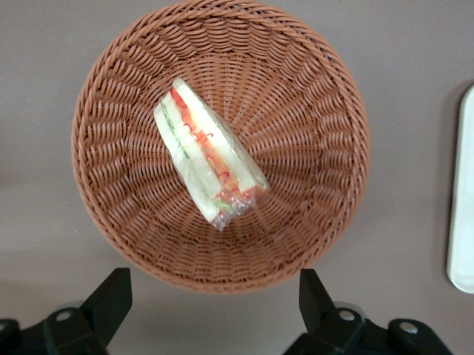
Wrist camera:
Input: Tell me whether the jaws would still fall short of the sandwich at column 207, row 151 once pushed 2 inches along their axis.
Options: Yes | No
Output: Yes
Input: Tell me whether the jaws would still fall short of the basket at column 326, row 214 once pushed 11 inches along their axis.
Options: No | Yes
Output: No
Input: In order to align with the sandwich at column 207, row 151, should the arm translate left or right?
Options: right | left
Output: left
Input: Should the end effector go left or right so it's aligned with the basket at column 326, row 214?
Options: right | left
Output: right
